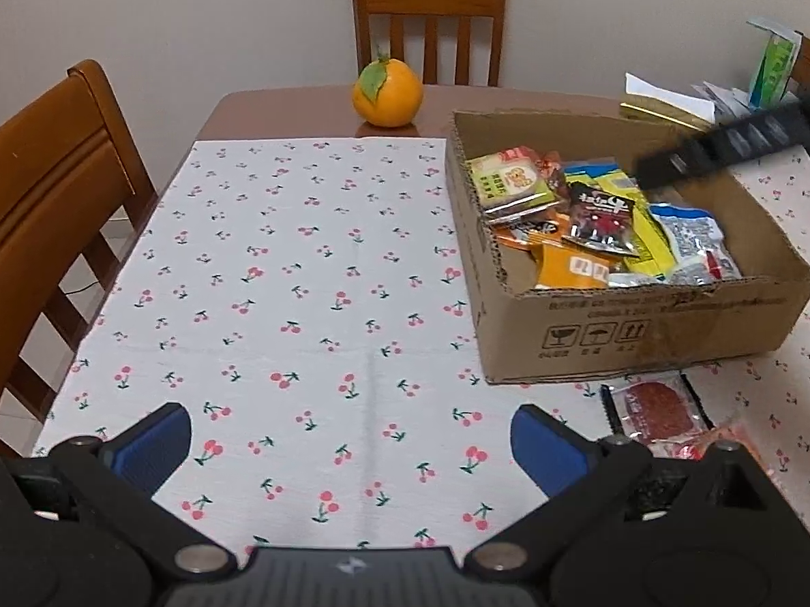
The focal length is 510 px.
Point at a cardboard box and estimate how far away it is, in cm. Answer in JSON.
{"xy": [551, 334], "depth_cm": 26.5}
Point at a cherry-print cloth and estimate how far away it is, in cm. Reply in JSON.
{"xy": [290, 293], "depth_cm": 36.3}
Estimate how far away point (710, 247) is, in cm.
33.2
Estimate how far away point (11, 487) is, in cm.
6.9
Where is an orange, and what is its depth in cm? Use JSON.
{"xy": [388, 93], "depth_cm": 52.2}
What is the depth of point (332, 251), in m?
0.397
